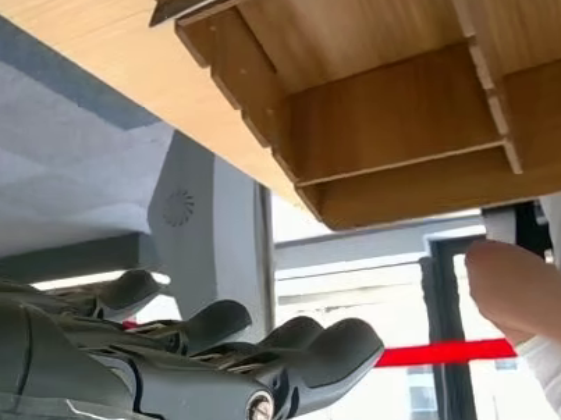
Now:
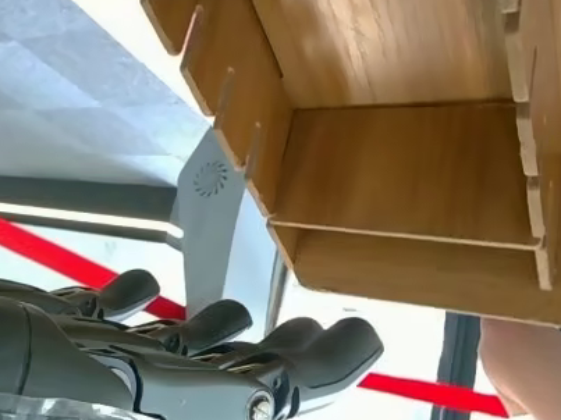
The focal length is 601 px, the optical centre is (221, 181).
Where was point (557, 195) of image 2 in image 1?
[506, 104]
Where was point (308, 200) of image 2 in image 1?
[322, 159]
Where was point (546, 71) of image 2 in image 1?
[478, 14]
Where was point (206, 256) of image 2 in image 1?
[191, 275]
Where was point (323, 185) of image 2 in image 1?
[332, 145]
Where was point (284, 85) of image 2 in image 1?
[279, 78]
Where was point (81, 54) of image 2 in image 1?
[18, 124]
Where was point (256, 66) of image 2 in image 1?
[258, 65]
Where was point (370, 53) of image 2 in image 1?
[344, 36]
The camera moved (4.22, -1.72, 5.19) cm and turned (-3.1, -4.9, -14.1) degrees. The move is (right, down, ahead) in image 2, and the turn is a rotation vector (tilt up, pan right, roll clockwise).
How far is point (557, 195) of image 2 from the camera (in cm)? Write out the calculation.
Match in image 1: (506, 104)
Lens distortion: small
With the camera's turn undone = (506, 104) rotated by (3.1, 4.9, 14.1) degrees = (588, 149)
Parallax in y = 149 - 195 = -46 px
Pixels from centre = 149 - 181 = -32 px
Depth = (focal length * move down - pixels from centre * move ahead) / parallax = (601 * (-1.72) - (-32) * 5.19) / (-46) = (-1033.72 - (-166.08)) / (-46) = -867.64 / (-46) = 18.9 cm
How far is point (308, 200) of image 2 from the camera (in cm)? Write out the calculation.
Match in image 1: (322, 159)
Lens distortion: small
With the camera's turn undone = (322, 159) rotated by (3.1, 4.9, 14.1) degrees = (382, 158)
Parallax in x = 382 - 308 = 74 px
Pixels from centre = 382 - 221 = 161 px
Depth = (focal length * move right - pixels from centre * move ahead) / parallax = (601 * 4.22 - 161 * 5.19) / 74 = (2536.22 - 835.59) / 74 = 1700.63 / 74 = 23.0 cm
